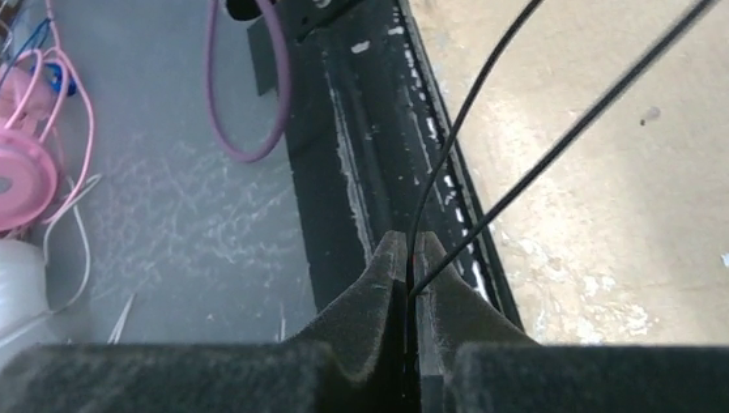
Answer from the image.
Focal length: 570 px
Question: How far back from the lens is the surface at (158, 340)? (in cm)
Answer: 45.2 centimetres

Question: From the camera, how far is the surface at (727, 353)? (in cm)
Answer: 3.2 centimetres

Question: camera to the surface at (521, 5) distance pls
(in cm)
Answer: 30.5 centimetres

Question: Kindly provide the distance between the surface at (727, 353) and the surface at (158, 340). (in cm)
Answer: 46.5 centimetres

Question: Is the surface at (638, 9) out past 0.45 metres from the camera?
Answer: nope

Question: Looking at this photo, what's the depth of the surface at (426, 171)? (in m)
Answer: 0.324 metres

